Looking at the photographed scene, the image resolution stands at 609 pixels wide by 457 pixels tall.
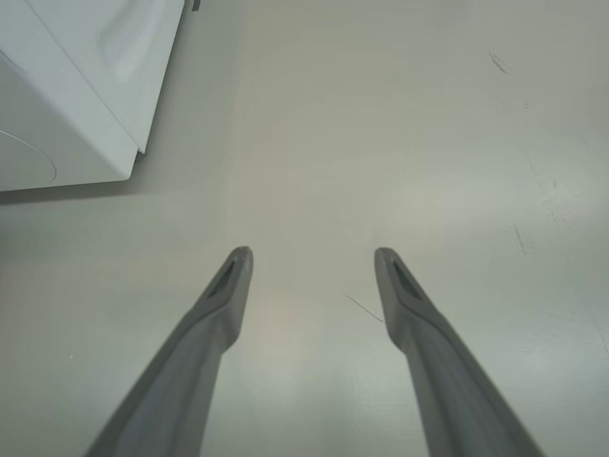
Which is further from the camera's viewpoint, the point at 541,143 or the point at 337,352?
the point at 541,143

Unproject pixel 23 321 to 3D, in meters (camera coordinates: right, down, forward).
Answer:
(-0.299, 0.098, 0.310)

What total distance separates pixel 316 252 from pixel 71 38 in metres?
0.30

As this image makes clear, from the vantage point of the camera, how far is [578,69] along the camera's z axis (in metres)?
0.44

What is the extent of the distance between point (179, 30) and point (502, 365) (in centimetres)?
69.8

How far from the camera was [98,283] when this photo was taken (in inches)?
12.90

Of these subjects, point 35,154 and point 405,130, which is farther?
point 405,130

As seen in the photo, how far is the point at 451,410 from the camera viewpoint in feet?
0.20

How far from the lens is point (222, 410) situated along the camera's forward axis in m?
0.26

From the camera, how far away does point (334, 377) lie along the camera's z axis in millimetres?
265

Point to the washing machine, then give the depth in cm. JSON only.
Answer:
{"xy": [22, 76], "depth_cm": 23.3}

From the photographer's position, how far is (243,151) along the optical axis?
1.348 ft

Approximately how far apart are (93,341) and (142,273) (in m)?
0.08

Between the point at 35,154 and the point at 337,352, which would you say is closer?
the point at 337,352

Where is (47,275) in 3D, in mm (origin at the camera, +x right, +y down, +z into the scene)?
(-290, 53, 337)

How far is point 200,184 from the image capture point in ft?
1.27

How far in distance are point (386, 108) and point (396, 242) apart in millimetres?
203

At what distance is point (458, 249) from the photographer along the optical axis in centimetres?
31.7
